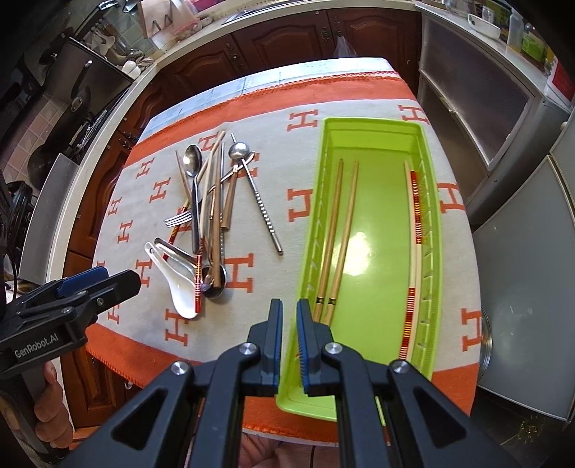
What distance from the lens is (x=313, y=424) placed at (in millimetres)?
164

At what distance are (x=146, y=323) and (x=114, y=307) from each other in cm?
10.5

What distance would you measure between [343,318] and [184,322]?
0.604ft

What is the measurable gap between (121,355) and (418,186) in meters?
0.486

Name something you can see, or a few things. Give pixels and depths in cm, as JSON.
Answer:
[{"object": "tray", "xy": [374, 126], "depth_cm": 21.1}]

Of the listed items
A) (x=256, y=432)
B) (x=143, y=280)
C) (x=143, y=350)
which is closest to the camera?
(x=256, y=432)

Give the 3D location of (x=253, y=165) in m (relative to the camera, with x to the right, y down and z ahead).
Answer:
(-0.048, -0.112, 0.283)

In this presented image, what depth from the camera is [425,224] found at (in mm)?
184

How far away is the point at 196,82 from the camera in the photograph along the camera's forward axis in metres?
0.698

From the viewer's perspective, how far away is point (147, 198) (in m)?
0.337

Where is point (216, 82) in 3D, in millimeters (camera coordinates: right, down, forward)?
(-308, -710, 715)

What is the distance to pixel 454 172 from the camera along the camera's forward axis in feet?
2.011

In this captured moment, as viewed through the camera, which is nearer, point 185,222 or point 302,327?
point 302,327

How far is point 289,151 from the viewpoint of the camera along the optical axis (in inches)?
10.78

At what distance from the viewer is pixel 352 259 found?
0.680 ft

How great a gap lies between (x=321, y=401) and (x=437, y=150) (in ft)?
1.033

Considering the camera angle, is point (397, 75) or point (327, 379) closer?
point (327, 379)

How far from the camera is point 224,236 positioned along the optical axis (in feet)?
0.848
